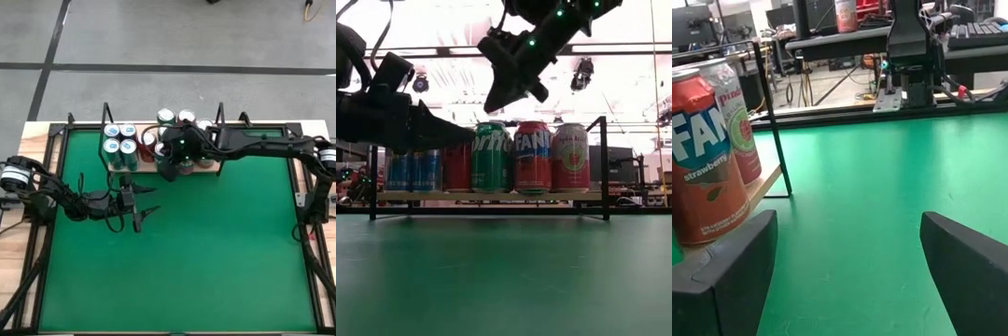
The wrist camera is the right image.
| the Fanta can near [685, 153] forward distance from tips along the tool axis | 94 mm |
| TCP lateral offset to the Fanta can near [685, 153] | left 101 mm |
